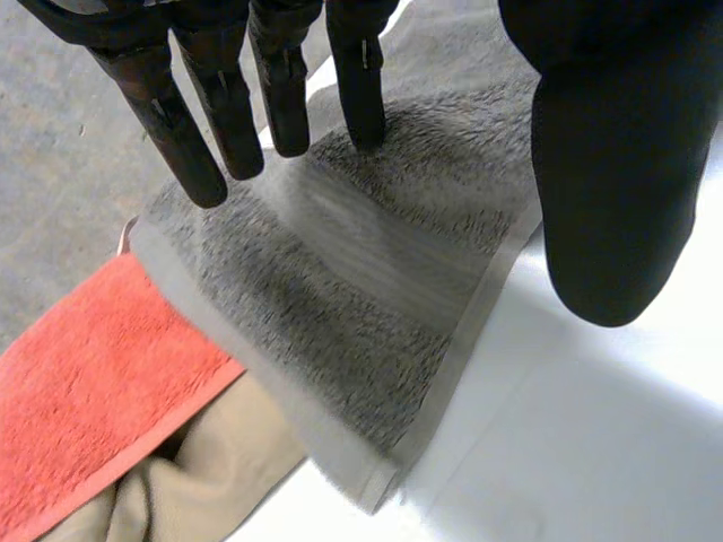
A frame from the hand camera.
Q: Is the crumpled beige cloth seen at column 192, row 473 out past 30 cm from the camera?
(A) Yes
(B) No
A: (B)
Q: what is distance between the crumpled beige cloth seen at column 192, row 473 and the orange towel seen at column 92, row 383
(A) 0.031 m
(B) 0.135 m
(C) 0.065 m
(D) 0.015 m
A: (C)
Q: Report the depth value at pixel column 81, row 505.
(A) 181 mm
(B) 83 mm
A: (A)
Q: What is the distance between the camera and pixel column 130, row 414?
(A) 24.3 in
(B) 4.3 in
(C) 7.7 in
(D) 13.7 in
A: (C)
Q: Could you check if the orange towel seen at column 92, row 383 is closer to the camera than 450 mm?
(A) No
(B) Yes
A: (B)
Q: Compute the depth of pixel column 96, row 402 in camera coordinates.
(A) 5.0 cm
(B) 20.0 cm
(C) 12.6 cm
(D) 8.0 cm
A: (B)
